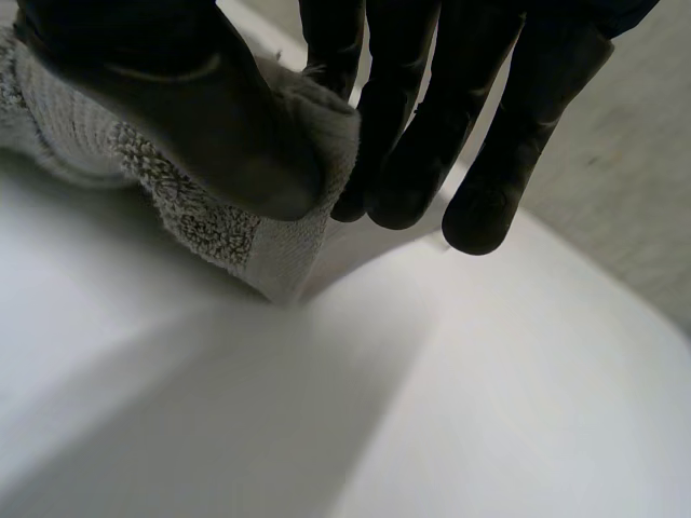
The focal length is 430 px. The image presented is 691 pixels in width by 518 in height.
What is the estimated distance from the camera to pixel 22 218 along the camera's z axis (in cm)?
16.8

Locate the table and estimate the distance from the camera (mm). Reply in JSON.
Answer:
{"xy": [454, 410], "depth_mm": 208}

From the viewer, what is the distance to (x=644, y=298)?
0.58 m

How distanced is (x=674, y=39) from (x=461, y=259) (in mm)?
407

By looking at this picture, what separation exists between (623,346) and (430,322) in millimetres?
260

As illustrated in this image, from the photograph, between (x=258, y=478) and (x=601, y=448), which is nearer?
(x=258, y=478)

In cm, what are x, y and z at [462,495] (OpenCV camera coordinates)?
(4.9, 9.8, 17.1)

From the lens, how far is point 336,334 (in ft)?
0.68

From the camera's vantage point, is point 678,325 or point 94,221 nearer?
point 94,221

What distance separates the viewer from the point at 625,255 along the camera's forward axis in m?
0.58

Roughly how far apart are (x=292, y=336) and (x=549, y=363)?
197 millimetres

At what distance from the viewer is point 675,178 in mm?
526

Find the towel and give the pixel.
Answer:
(215, 221)

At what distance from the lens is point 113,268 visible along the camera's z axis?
172 millimetres

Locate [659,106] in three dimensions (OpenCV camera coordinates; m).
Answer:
(0.386, -0.182, 0.512)

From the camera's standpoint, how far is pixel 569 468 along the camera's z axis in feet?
0.72

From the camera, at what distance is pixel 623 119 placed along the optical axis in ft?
1.74

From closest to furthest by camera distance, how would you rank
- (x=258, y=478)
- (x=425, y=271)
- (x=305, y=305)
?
1. (x=258, y=478)
2. (x=305, y=305)
3. (x=425, y=271)

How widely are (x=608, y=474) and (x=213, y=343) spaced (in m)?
0.23
